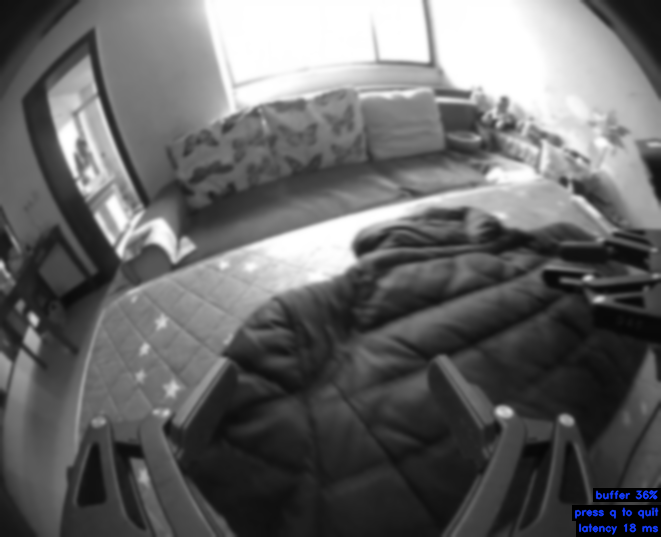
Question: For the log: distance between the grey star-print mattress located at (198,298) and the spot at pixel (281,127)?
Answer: 46.8in

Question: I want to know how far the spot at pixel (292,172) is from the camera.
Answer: 50.9in

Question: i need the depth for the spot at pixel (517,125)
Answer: 45.0in

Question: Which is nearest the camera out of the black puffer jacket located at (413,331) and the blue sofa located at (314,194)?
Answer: The black puffer jacket

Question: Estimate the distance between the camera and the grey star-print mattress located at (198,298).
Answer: 12.5in

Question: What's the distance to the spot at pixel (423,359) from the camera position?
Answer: 7.1in

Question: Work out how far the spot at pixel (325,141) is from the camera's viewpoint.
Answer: 48.1in

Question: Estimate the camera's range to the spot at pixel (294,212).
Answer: 40.1in

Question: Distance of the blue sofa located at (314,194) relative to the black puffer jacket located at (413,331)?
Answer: 40.3in

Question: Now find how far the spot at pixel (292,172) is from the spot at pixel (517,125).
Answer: 63.1in

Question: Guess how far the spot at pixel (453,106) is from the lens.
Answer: 51.0in

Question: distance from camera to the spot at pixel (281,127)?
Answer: 45.0in

